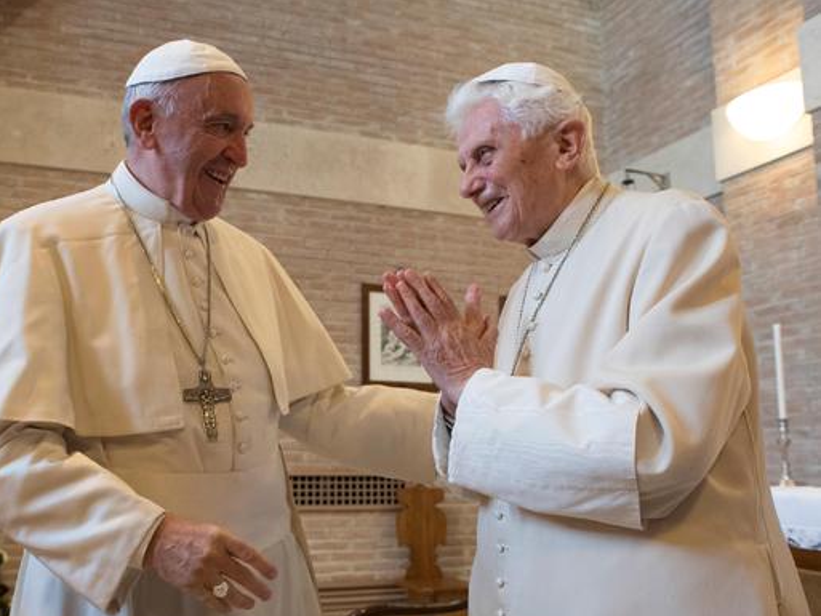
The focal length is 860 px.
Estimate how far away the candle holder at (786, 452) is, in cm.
404.3
